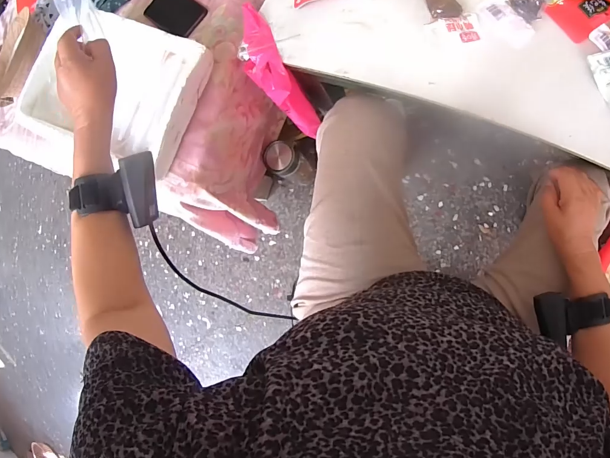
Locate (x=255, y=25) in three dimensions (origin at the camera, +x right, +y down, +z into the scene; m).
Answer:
(-0.086, -0.283, 0.470)

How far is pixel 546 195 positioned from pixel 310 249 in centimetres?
30.7

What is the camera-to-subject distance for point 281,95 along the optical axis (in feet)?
1.58

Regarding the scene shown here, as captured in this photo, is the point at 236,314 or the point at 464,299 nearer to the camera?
the point at 464,299

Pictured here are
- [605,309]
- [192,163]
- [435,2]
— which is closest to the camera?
[605,309]

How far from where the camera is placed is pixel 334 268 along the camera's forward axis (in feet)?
1.51

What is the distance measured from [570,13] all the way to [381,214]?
37.9cm

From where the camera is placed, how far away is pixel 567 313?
0.33 m

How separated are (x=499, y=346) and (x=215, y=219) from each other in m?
0.55

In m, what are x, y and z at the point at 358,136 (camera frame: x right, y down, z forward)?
(0.061, -0.111, 0.433)

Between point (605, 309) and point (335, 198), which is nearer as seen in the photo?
point (605, 309)

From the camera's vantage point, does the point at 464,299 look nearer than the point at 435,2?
Yes

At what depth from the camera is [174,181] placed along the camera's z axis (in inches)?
21.76

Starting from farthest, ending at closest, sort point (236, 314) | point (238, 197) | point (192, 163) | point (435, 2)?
point (236, 314)
point (238, 197)
point (192, 163)
point (435, 2)

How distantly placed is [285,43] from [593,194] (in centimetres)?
44.1

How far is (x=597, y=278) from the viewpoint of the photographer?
1.020 feet

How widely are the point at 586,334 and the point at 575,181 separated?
17.8cm

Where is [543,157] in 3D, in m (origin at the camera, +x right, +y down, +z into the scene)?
(0.568, -0.176, 0.749)

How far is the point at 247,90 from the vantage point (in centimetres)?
60.7

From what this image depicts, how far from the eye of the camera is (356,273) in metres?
0.46

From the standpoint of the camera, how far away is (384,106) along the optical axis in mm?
458

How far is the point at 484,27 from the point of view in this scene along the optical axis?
0.38m

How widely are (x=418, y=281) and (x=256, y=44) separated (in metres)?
0.38
